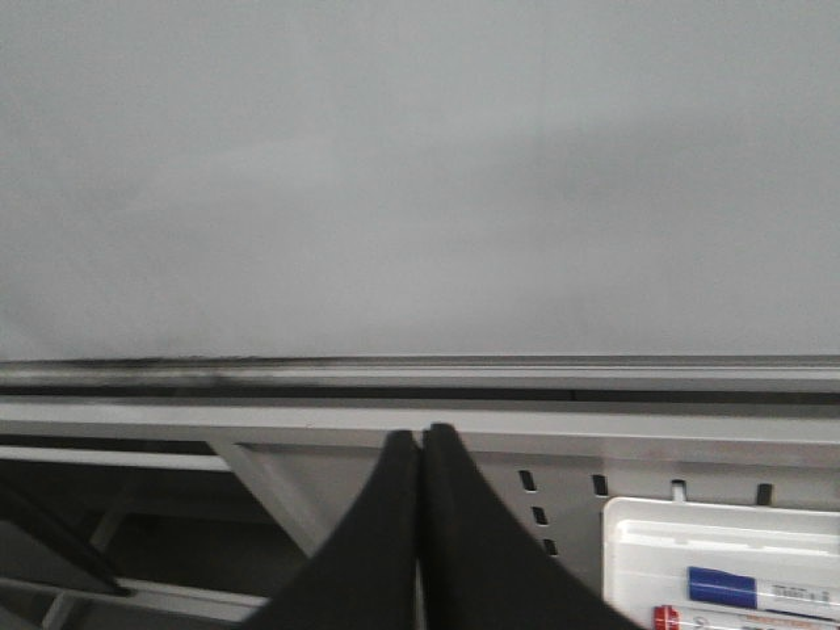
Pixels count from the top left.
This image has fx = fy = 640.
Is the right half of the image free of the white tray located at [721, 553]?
no
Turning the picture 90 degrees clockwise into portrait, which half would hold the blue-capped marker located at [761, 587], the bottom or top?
bottom
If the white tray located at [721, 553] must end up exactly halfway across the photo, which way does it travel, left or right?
left
